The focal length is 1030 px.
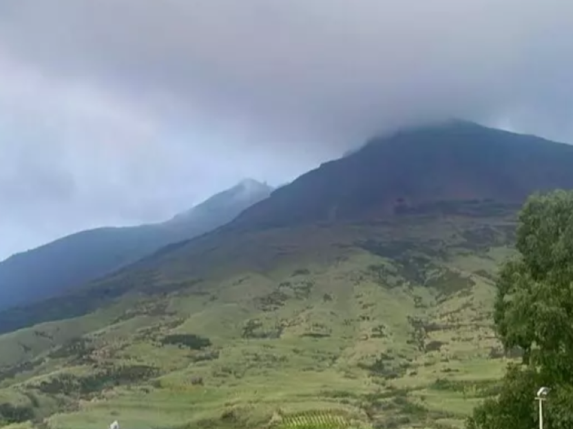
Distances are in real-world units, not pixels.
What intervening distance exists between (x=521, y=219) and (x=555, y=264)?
2035 millimetres

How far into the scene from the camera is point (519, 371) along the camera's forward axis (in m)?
31.6

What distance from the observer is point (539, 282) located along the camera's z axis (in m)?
30.2

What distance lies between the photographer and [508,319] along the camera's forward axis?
99.7 feet

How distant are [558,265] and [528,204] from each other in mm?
2320

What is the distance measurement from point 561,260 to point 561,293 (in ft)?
5.22

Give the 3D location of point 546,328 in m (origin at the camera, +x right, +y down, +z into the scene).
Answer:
(7.35, 3.21, 29.09)

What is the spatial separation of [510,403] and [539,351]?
2175 millimetres

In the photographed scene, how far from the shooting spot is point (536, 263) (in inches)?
1233

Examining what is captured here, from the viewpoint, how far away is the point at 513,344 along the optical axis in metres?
30.5

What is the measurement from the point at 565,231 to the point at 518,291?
2374 mm

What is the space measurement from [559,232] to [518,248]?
4.90ft

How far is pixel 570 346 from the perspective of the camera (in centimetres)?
2951

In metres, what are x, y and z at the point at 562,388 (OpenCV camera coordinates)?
(7.78, 4.92, 29.09)

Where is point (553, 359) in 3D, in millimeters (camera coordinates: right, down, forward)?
(7665, 4166, 29538)

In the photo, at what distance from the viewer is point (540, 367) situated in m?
30.4

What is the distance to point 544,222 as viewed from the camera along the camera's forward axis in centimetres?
3138

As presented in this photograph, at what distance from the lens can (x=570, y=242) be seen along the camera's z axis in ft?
99.9
